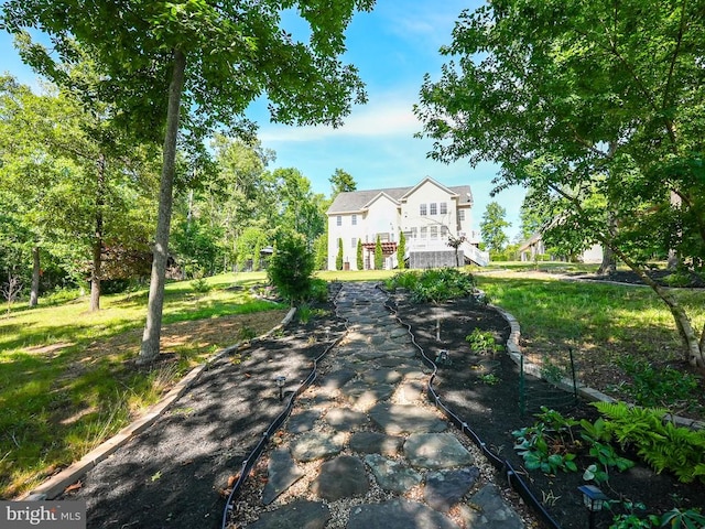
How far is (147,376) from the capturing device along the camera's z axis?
4.21m

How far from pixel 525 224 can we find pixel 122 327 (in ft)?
111

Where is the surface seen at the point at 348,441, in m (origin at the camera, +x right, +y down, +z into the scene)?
(-0.04, 1.61, 2.80)

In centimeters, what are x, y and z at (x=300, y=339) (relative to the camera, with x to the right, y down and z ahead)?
(-99, 142, 578)

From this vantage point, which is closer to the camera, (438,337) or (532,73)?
(532,73)

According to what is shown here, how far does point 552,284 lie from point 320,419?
10490mm

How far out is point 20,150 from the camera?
8.63 m

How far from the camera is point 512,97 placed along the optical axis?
4512 mm

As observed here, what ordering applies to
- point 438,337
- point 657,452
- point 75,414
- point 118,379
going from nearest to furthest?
point 657,452
point 75,414
point 118,379
point 438,337

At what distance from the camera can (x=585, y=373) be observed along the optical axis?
3.79m

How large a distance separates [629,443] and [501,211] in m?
48.2

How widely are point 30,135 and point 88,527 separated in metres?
10.5

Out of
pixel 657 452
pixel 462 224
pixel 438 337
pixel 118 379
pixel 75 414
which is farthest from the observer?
pixel 462 224

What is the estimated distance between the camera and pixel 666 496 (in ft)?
6.32

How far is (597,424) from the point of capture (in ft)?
7.88

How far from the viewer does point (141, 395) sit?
12.0 feet

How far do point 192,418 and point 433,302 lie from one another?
21.1 ft

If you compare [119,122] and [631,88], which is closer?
[631,88]

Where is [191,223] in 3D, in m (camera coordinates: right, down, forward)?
(-10.43, -2.67, 19.83)

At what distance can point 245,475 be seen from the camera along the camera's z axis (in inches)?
89.8

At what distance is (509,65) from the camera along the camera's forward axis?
14.2ft

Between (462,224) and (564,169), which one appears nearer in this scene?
(564,169)

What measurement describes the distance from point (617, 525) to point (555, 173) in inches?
136
